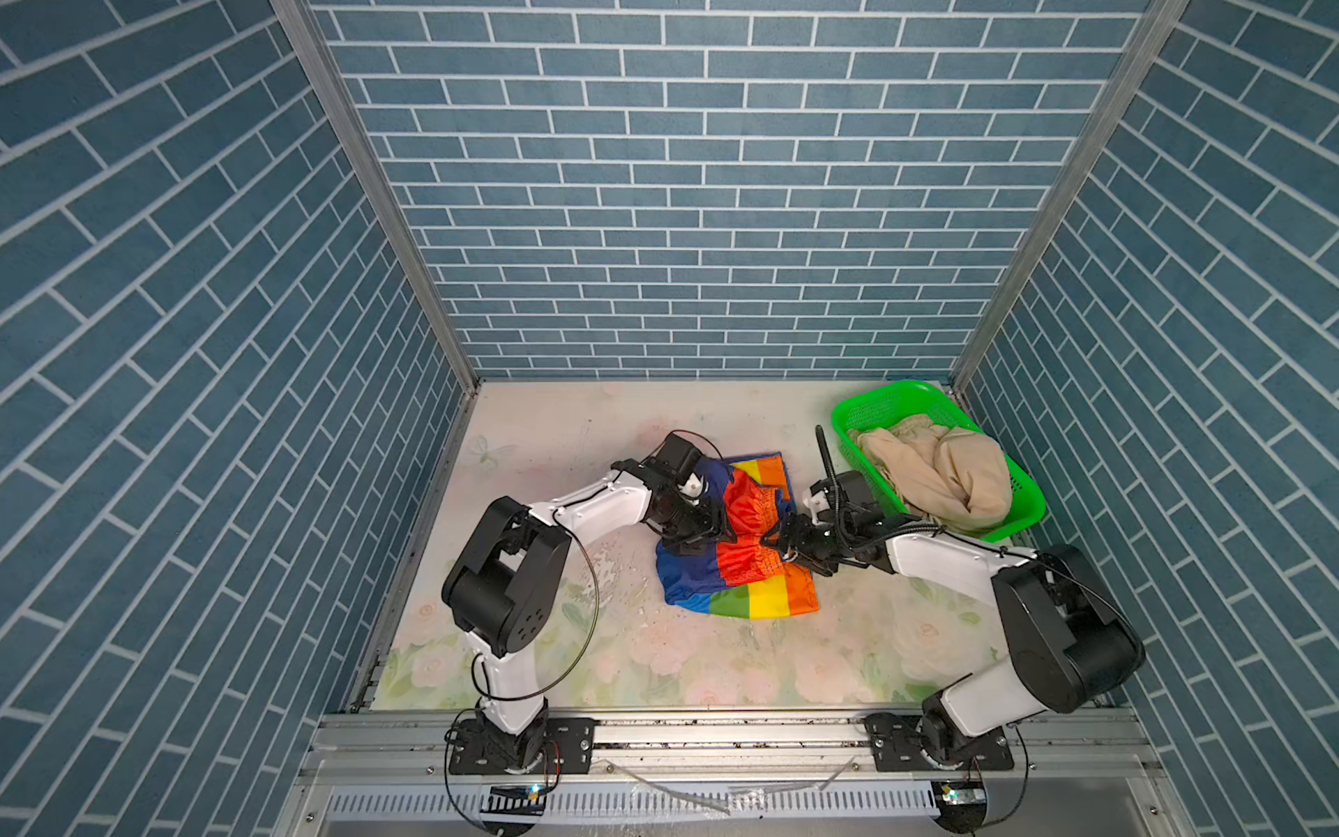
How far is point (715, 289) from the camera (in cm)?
108.3
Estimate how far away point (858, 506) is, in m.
0.74
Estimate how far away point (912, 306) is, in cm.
112.0
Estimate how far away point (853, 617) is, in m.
0.88
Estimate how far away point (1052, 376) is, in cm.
96.0
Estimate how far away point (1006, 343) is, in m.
1.10
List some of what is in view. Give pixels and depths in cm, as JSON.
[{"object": "aluminium base rail", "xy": [1131, 748], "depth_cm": 76.9}]
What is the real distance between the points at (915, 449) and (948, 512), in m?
0.15
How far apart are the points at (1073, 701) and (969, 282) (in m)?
0.86
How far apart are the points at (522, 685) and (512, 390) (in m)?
0.79
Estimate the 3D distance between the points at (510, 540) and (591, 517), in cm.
8.7
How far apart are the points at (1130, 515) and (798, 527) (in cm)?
49.9
